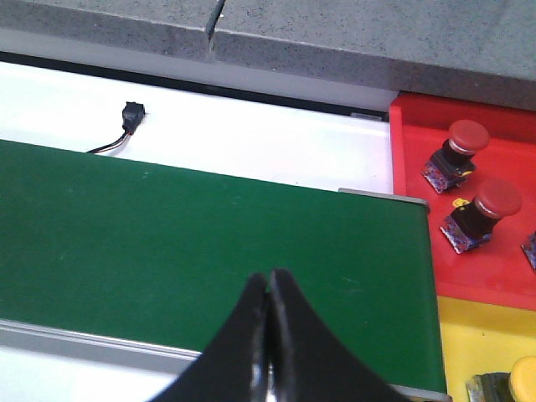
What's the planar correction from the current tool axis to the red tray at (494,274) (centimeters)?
To center the red tray at (494,274) on the tool axis, the gripper moves 21.0 centimeters right and 13.9 centimeters down.
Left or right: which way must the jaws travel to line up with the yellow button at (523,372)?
Right, I think.
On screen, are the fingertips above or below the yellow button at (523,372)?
The fingertips appear above the yellow button at (523,372) in the photo.
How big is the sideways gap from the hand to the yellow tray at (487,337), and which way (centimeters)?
18.5 centimeters right to line up with the yellow tray at (487,337).
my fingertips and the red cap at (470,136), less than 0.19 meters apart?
no
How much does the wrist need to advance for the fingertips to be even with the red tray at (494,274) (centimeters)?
Roughly 24.2 centimeters ahead of the tips.
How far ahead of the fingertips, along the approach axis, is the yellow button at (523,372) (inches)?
I'd say 4.4 inches.
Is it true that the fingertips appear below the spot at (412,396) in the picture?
No.
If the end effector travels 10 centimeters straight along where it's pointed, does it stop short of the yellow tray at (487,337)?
yes
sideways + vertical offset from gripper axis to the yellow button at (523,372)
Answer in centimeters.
The alignment correction needed for the yellow button at (523,372) in the gripper's frame is 16.2 centimeters right and 13.1 centimeters down.
